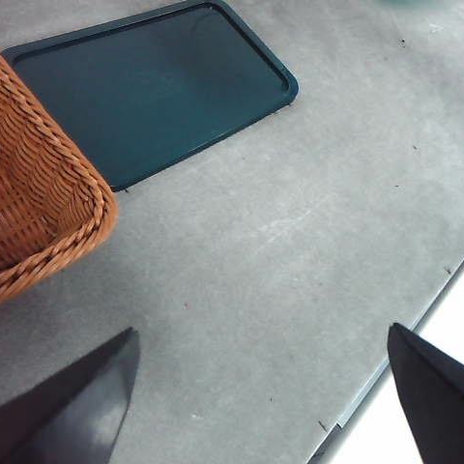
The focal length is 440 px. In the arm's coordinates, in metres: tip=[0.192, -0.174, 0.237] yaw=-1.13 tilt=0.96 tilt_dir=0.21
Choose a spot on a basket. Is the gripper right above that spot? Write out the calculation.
Basket: pixel (40, 207)
Going straight down, the gripper lands at: (172, 441)
Offset right in the picture: about -0.115 m
Offset up in the picture: about 0.149 m
Picture right, in the arm's axes = (cos(yaw), sin(yaw)) = (cos(-1.13), sin(-1.13)) = (0.427, -0.904)
Picture up, in the arm's axes = (-sin(yaw), cos(yaw)) = (0.904, 0.427)
Move = offset right * picture right + offset up * picture up = -0.115 * (0.427, -0.904) + 0.149 * (0.904, 0.427) = (0.086, 0.168) m
New position = tip + move = (0.192, -0.174) + (0.086, 0.168) = (0.278, -0.006) m
Length of the move = sqrt(0.086^2 + 0.168^2) = 0.189 m
Lined up (within 0.02 m)? 0.189 >= 0.02, so no
